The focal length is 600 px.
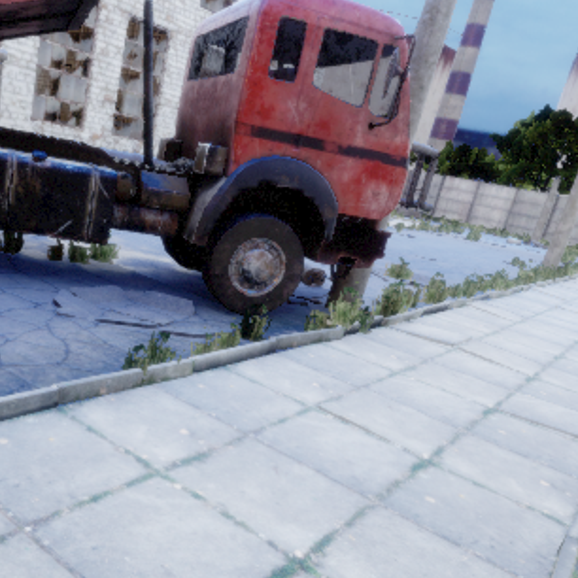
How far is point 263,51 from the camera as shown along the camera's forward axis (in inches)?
272

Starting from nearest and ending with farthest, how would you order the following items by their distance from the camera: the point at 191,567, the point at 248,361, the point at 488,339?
the point at 191,567 → the point at 248,361 → the point at 488,339

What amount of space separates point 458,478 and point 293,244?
3841 mm

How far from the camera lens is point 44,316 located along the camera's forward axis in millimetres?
5859

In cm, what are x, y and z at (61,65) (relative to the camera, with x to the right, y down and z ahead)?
(-1580, -1530, 4062)

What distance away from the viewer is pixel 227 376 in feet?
18.1

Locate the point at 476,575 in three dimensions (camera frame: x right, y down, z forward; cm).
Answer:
(100, 159, 348)

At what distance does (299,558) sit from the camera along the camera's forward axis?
10.3 feet

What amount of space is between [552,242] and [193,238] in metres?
19.3

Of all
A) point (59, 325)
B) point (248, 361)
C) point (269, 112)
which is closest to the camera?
point (59, 325)

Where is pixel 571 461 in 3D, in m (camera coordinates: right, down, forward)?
(2.33, 1.51, 5.66)

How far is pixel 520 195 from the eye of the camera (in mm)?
53291

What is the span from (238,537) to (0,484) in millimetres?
1321

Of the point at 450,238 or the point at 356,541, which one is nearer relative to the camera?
the point at 356,541

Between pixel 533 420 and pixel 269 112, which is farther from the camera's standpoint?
pixel 269 112

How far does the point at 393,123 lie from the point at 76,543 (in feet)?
20.9

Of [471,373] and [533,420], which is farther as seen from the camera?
[471,373]

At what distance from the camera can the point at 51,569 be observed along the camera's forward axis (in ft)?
8.12

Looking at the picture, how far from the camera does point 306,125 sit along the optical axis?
24.1ft

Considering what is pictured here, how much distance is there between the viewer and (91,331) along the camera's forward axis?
19.0 ft

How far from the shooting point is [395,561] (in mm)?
3365

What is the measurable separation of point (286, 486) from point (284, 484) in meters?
0.02

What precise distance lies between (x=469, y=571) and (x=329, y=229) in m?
4.86
